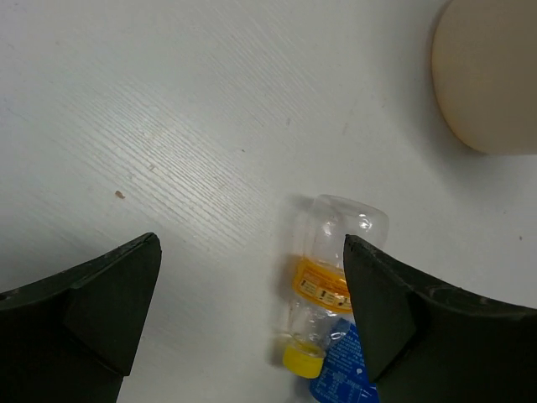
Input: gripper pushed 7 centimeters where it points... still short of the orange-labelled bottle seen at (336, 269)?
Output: No
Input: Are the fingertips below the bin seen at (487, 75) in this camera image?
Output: Yes.
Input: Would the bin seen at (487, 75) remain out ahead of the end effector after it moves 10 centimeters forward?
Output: Yes
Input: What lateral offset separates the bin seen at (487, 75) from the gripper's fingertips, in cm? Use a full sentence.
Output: The off-center distance of the bin seen at (487, 75) from the gripper centerline is 22.3 centimeters to the right.
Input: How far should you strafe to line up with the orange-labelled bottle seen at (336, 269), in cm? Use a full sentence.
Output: The left/right gap between the gripper fingers and the orange-labelled bottle seen at (336, 269) measures 6.4 centimeters to the right.
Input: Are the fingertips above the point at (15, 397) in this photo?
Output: Yes.
